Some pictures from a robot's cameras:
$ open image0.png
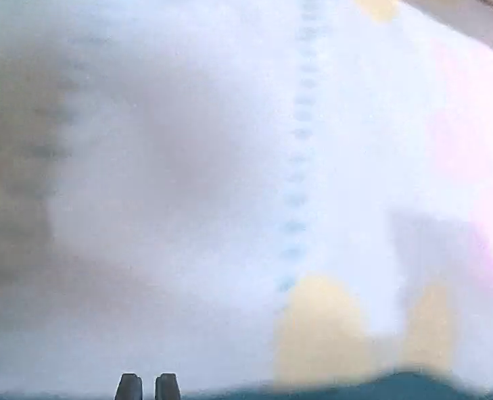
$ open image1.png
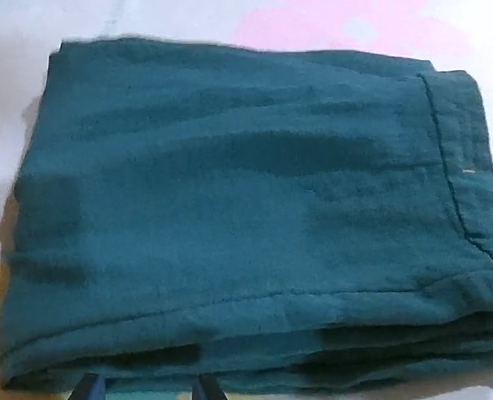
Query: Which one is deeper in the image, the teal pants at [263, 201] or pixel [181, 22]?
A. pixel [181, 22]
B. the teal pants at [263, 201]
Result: A
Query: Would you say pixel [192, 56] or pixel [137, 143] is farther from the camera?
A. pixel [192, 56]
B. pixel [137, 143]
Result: A
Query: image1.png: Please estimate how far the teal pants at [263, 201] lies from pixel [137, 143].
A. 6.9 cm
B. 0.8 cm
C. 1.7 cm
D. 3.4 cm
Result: A
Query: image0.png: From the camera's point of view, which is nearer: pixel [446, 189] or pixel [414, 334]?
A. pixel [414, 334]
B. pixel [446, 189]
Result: A
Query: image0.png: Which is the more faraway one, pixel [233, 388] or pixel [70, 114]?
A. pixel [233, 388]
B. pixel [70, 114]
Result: B
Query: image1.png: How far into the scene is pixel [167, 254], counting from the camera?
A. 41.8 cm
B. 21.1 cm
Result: B
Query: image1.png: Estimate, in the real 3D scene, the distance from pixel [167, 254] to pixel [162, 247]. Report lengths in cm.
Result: 0.5 cm.
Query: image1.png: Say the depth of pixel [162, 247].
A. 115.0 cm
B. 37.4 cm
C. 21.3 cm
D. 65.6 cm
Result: C
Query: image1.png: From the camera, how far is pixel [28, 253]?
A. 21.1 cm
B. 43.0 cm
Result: A
